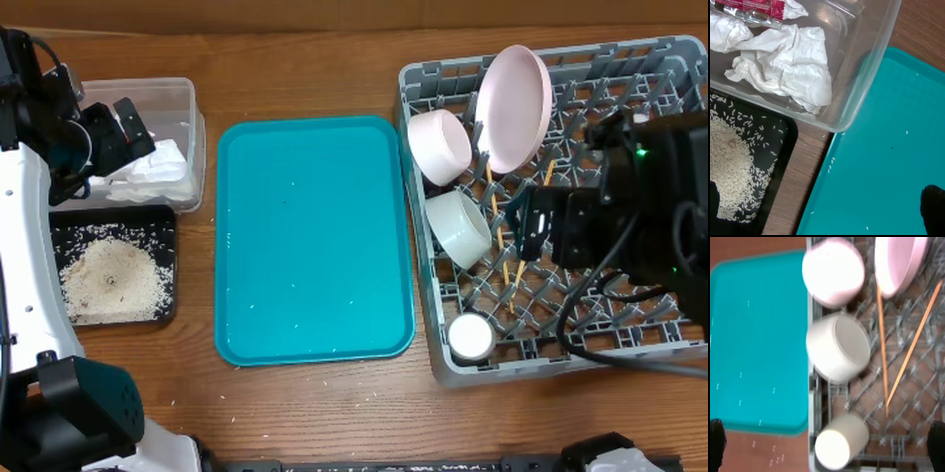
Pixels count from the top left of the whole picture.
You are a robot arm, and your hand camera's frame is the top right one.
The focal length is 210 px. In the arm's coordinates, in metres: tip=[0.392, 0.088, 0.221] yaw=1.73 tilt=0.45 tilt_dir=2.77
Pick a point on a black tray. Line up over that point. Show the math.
Black tray: at (784, 131)
Going straight down, the gripper lands at: (784, 130)
Error right in the image ≈ 0.001 m
Error up in the image ≈ -0.002 m
Image right, in the arm's axes = (cos(yaw), sin(yaw)) = (cos(1.73), sin(1.73)) = (-0.159, 0.987)
Image up, in the arm's axes = (-sin(yaw), cos(yaw)) = (-0.987, -0.159)
Move = error right · image right + error up · image up = 0.001 · (-0.159, 0.987) + (-0.002) · (-0.987, -0.159) = (0.002, 0.001) m
Target = tip + move = (0.392, 0.088) + (0.002, 0.001) = (0.394, 0.089) m
Distance to move = √(0.002² + 0.001²) = 0.002 m
Lined up already (within 0.02 m)? 0.002 < 0.02, so yes
